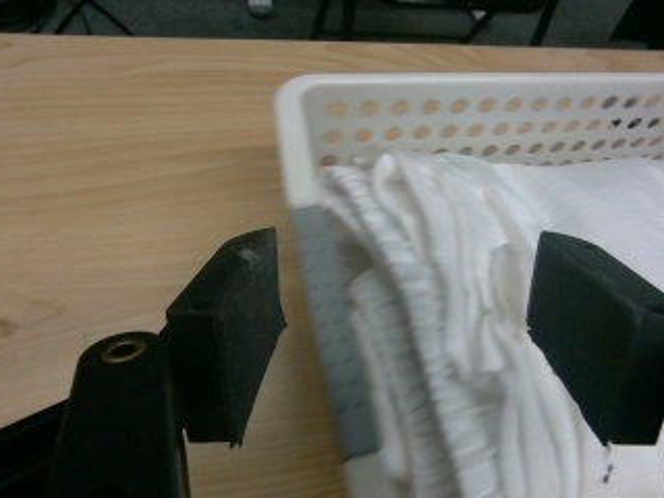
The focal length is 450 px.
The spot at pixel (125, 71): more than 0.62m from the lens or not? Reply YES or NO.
NO
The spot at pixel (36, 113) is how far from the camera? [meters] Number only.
0.268
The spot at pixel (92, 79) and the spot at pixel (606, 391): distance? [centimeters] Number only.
31.7
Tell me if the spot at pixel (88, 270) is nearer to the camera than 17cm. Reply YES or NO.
NO
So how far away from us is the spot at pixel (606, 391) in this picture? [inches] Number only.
2.8
